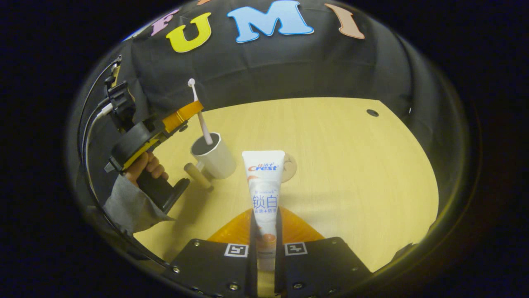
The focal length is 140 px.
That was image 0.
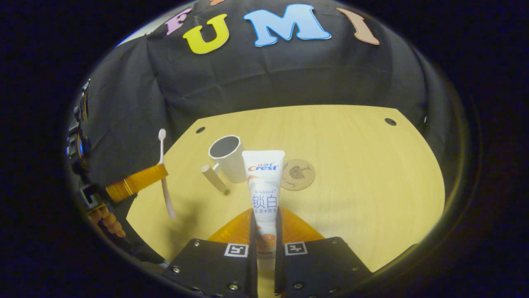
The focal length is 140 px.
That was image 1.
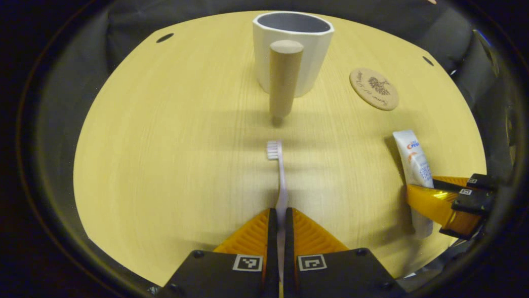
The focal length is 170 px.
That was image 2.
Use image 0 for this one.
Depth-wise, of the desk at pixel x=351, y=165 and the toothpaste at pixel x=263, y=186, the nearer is the toothpaste.
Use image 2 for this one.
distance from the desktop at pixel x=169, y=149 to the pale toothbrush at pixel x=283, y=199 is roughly 14.5 cm
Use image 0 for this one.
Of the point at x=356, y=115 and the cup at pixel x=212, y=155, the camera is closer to the cup at pixel x=212, y=155.
